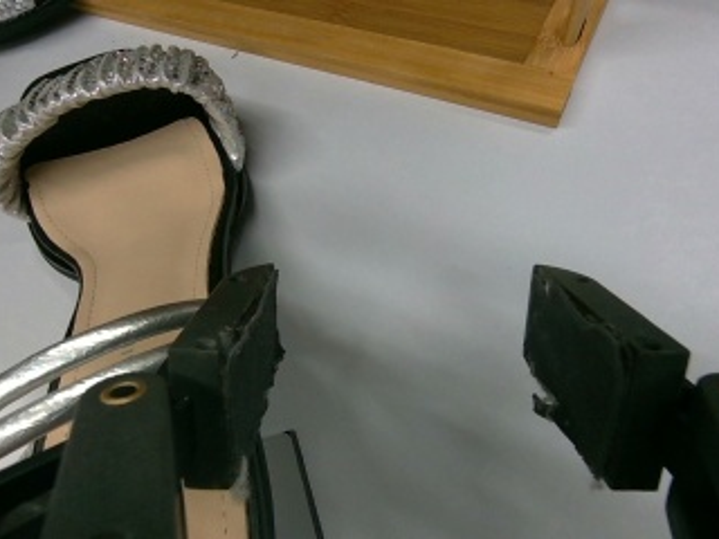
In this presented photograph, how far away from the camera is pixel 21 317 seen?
0.19m

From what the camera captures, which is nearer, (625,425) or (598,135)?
(625,425)

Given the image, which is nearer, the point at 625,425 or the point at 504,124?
the point at 625,425

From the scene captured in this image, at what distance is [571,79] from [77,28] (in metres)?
0.26

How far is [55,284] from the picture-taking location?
0.629ft

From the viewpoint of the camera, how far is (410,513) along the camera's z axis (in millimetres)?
138

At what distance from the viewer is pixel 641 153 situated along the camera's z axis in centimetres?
17.9

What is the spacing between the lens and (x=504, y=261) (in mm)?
168

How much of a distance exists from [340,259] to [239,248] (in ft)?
0.13

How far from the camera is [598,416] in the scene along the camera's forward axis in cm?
7.4

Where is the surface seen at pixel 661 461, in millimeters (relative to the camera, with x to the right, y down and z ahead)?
(44, 28, 71)

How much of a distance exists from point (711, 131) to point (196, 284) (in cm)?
19.0

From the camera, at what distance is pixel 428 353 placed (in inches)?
6.21

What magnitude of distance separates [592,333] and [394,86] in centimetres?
16.3

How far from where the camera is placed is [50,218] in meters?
0.19

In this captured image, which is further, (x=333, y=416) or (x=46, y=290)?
(x=46, y=290)

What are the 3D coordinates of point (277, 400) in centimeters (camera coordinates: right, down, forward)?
(-2.6, 4.2, 15.8)
